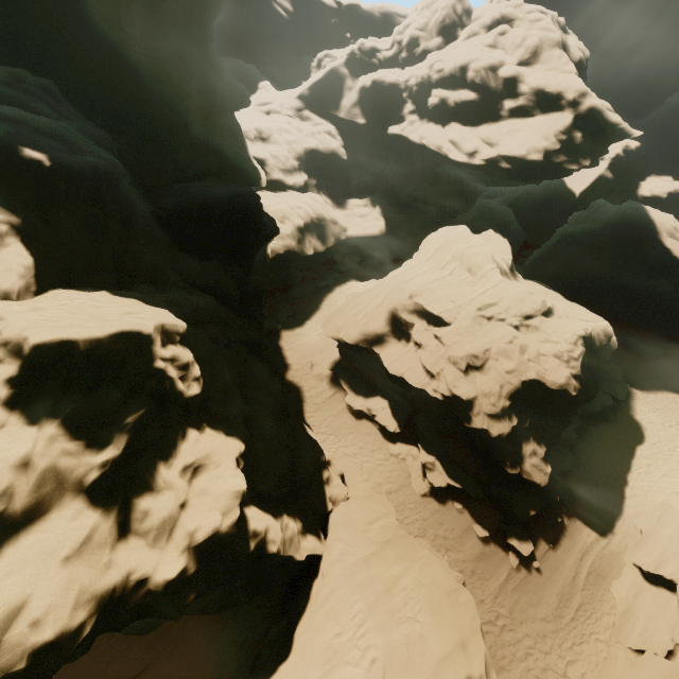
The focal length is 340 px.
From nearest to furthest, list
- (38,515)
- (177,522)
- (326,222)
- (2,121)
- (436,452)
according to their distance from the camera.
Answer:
(38,515), (177,522), (2,121), (436,452), (326,222)

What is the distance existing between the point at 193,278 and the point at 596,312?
36232 mm

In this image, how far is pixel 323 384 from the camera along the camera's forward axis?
879 inches

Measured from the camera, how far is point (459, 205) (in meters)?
37.8

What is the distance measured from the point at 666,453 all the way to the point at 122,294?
2830 cm

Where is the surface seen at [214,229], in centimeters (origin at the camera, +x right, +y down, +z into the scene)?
(-702, -618, 1911)

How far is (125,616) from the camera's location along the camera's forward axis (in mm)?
6969

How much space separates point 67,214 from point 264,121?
115ft

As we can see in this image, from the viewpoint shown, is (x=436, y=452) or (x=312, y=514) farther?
(x=436, y=452)

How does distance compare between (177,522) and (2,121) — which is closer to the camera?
(177,522)

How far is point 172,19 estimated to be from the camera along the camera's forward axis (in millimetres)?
21656

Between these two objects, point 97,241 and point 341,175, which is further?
point 341,175

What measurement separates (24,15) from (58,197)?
1336 centimetres

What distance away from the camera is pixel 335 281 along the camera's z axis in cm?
3469

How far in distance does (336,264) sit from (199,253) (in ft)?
64.8

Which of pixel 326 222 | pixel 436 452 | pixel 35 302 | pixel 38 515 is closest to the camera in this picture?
pixel 38 515

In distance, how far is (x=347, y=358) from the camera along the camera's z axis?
22734mm

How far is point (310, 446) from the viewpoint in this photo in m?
14.1

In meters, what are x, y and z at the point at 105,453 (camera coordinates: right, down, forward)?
(-5.12, 2.50, 7.44)

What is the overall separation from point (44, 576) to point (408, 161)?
43975 millimetres

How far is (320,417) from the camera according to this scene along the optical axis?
2041 centimetres

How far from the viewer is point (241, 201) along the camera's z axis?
19.4m

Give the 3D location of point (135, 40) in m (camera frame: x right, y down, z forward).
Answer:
(-11.80, -17.25, 19.61)
